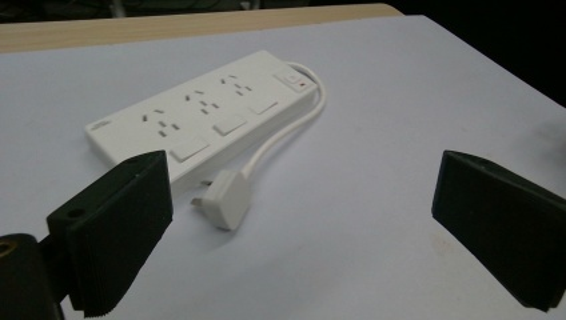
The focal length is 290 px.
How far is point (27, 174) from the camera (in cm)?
21.8
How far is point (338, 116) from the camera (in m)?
0.33
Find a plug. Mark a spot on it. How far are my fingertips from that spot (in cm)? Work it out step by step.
Where the fingertips would meet: at (308, 165), depth ≈ 11.2 cm
Plug: at (223, 203), depth ≈ 19.9 cm
Forward = object depth − fingertip depth = 19.9 − 11.2 = 8.7 cm
Right of the fingertips ≈ -5.1 cm
Down from the fingertips ≈ 2.8 cm
Straight-line distance = √(forward² + right² + down²) = √(8.7² + (-5.1)² + 2.8²) = 10.5 cm
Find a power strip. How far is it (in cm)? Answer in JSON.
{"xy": [207, 118], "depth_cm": 25.7}
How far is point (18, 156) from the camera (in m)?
0.23
